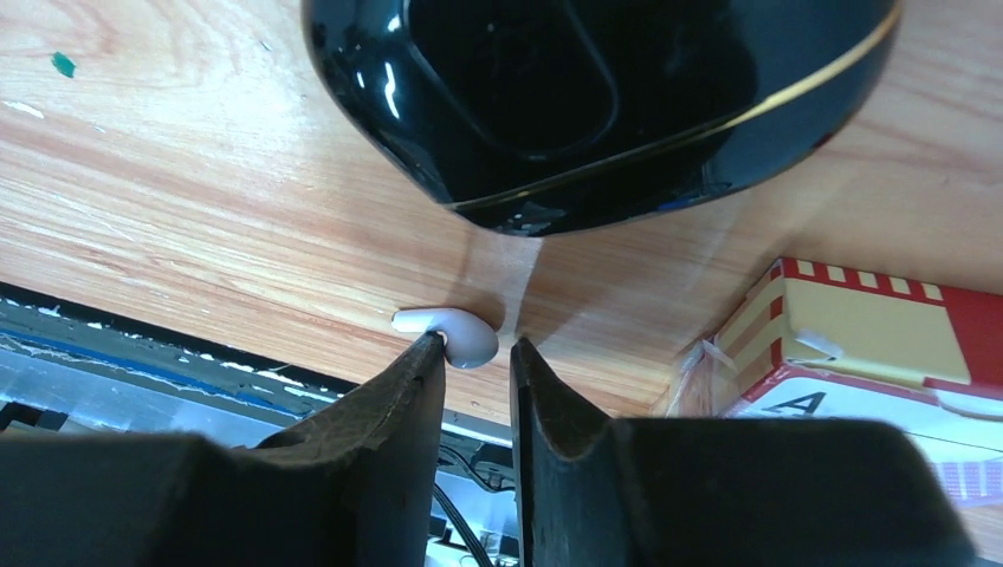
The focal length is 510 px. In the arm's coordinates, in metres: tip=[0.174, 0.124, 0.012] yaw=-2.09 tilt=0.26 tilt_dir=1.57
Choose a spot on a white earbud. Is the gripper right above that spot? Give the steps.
White earbud: at (471, 339)
Spot straight below the gripper: (476, 341)
Error right in the picture ≈ 0.000 m
Error up in the picture ≈ 0.010 m
Picture right, in the arm's axes = (cos(yaw), sin(yaw)) = (cos(-2.09), sin(-2.09)) = (-0.496, -0.868)
Picture up, in the arm's axes = (-sin(yaw), cos(yaw)) = (0.868, -0.496)
Move = error right × picture right + error up × picture up = 0.000 × (-0.496, -0.868) + 0.010 × (0.868, -0.496) = (0.009, -0.005) m
New position = tip + move = (0.174, 0.124) + (0.009, -0.005) = (0.183, 0.119) m
Distance to move = √(0.009² + (-0.005)²) = 0.010 m
Lined up (within 0.02 m)? 0.010 < 0.02, so yes
